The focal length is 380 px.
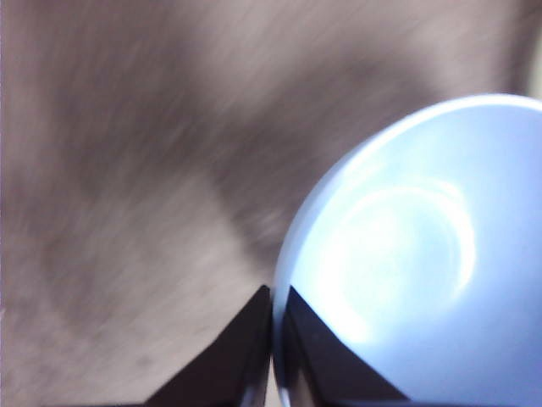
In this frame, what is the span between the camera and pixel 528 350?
154mm

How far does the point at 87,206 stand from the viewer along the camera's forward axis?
0.562ft

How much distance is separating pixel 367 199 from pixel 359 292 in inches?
1.59

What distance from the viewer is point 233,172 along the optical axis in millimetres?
186

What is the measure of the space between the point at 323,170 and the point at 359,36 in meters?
0.071

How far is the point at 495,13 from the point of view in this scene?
216 mm

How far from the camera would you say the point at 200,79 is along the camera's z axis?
0.592 ft

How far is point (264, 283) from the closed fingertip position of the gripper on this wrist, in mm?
70

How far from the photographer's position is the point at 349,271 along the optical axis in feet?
0.539

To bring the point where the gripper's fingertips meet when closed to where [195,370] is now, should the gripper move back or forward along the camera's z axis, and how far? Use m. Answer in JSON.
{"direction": "back", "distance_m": 0.047}

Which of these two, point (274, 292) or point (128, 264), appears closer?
point (274, 292)

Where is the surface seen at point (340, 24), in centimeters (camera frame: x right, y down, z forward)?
(3.1, -9.0, 19.4)

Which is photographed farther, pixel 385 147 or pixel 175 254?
pixel 175 254

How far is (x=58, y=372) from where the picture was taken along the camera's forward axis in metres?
0.171

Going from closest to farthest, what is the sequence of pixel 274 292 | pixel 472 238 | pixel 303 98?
pixel 274 292 < pixel 472 238 < pixel 303 98

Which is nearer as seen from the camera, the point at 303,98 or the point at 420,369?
the point at 420,369

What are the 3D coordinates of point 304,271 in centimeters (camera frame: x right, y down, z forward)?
(1.1, 2.7, 15.3)

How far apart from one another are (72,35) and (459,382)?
0.218 meters

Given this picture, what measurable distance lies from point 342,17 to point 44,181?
160mm

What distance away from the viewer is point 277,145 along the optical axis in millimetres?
190

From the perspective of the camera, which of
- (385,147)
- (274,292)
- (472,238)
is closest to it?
(274,292)

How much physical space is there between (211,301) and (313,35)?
5.51 inches

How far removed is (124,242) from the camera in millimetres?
175

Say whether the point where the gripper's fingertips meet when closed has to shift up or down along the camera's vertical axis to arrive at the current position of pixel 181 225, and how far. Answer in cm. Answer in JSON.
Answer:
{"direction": "up", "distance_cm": 2.0}

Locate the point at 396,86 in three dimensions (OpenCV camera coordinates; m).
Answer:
(0.063, -0.062, 0.204)

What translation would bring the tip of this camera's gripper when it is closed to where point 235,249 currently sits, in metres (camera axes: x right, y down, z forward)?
(-0.022, -0.007, 0.064)

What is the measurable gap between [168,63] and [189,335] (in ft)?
0.418
